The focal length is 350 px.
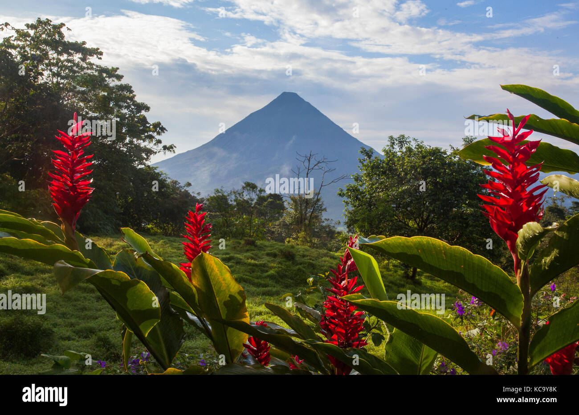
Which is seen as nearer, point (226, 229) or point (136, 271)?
point (136, 271)

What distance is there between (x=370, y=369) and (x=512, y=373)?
2.43 meters

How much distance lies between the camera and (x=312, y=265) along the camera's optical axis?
1191 centimetres

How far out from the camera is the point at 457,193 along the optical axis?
12.6 meters

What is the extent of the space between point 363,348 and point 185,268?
610 mm

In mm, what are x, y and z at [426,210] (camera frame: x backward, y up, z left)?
(-12891, -97, -4966)

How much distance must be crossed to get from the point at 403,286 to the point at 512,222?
40.0 feet

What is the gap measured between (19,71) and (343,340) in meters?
17.7

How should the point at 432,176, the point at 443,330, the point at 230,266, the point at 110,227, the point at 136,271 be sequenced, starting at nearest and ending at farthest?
the point at 443,330 < the point at 136,271 < the point at 230,266 < the point at 432,176 < the point at 110,227

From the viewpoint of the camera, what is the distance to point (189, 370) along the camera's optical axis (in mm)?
883

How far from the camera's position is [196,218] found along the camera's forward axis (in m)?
1.16

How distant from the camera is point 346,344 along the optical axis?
1.02 meters

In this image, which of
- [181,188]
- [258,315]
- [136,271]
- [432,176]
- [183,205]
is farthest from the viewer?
[181,188]

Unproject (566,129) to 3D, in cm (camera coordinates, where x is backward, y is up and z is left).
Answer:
(-144, 31, -112)

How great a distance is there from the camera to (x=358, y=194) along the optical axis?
1434 centimetres

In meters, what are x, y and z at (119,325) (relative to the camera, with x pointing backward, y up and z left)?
(-6.46, -2.15, 3.10)

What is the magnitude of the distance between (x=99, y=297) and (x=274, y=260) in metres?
5.45

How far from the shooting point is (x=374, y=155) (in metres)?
16.4

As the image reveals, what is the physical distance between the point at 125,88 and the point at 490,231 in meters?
18.6

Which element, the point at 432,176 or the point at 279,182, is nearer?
the point at 432,176

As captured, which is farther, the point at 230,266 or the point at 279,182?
the point at 279,182

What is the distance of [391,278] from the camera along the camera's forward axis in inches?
498

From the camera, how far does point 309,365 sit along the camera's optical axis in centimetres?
119
